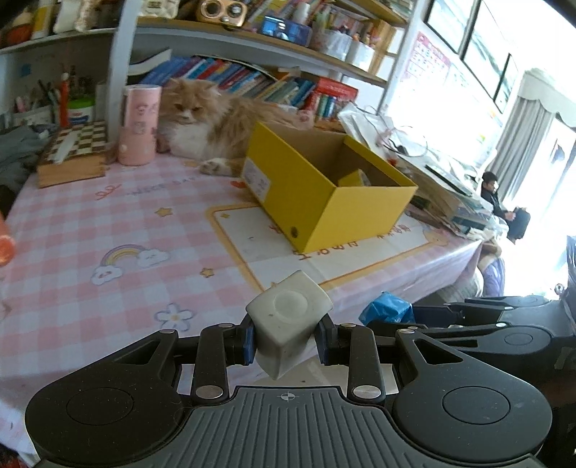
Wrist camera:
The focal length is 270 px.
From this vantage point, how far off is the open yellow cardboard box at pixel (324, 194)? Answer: About 0.330 m.
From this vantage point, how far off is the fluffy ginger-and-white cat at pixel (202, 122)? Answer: About 0.536 m.
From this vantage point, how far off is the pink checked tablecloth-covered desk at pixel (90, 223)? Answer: About 0.308 m.
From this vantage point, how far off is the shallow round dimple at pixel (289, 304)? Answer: About 0.121 m.
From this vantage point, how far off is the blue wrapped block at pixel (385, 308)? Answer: About 0.197 m.
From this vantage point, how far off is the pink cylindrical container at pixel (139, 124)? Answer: About 0.419 m.
